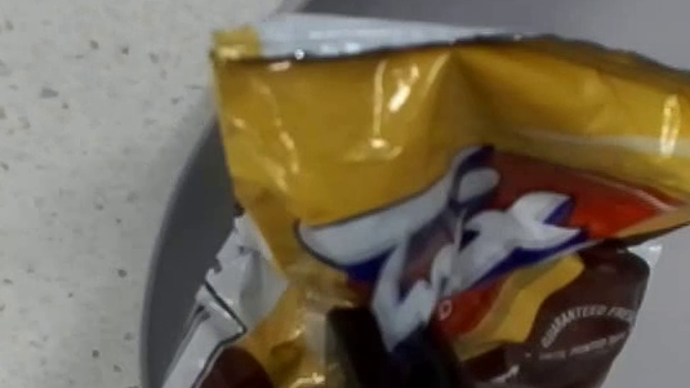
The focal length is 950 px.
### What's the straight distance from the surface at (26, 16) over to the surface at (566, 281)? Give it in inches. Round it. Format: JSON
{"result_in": 5}

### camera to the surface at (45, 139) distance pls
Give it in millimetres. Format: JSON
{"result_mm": 213}

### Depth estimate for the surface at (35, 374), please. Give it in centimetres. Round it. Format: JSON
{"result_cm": 24}

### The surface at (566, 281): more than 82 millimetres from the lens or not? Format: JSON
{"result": true}

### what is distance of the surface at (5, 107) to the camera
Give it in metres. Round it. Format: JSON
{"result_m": 0.21}

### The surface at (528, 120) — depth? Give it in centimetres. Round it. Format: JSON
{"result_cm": 14}

